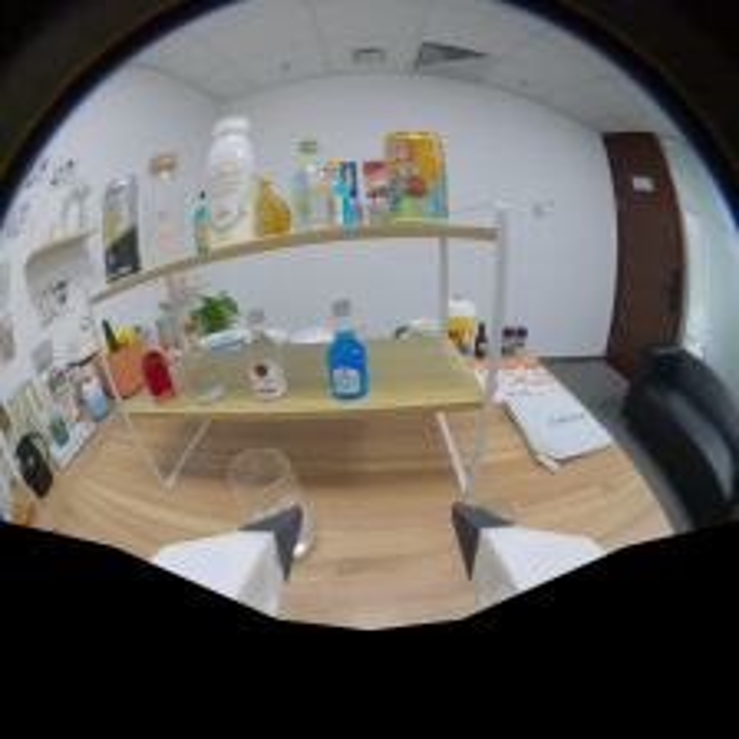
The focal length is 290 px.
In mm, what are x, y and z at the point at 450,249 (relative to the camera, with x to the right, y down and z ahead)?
(582, -885, 1894)

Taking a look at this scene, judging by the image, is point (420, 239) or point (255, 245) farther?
point (420, 239)

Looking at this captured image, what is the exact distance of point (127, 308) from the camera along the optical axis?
949mm

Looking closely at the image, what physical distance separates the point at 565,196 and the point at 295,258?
7.567ft

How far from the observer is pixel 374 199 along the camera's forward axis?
1718 millimetres

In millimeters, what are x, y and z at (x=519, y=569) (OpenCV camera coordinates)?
(42, 55, 58)

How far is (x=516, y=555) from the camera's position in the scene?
0.213ft

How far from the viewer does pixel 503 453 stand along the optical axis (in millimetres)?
422

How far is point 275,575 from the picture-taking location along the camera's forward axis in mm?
82

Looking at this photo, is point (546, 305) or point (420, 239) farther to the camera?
point (546, 305)

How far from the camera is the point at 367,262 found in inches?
76.69

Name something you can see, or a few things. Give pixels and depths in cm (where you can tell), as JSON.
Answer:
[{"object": "small green plant", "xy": [212, 311], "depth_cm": 135.2}, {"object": "black sofa", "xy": [684, 414]}, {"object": "large white jug", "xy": [229, 173], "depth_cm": 19.3}, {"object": "yellow container", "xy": [417, 173], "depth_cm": 19.8}, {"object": "dark can", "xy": [120, 229]}, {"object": "white bag", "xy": [559, 430], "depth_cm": 41.9}]

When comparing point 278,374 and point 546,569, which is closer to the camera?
point 546,569

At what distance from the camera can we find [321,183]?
0.695 feet

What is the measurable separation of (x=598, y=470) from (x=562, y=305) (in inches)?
89.97

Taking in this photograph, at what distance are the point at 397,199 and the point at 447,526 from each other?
1.196 feet

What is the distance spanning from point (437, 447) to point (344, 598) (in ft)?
0.933

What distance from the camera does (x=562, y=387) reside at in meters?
0.581
